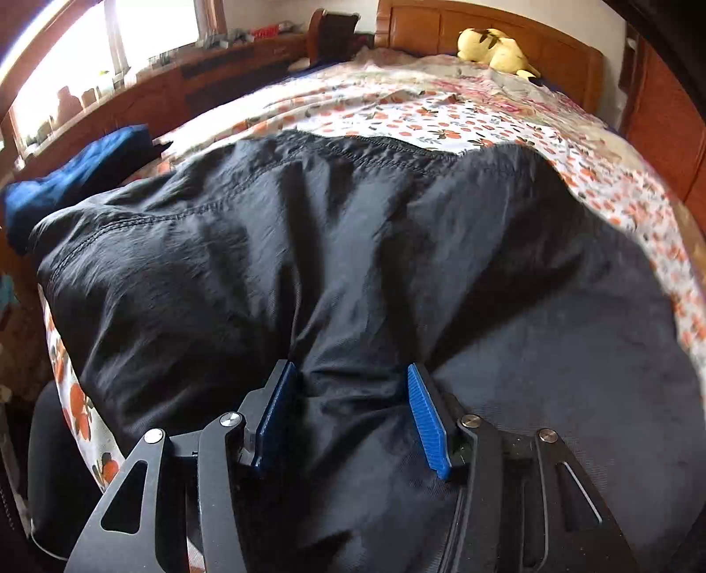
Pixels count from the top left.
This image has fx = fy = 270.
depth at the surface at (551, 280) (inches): 5.2
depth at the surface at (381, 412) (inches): 4.2
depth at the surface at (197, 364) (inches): 4.3
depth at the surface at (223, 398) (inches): 4.3
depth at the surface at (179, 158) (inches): 15.5
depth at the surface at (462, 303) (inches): 5.0
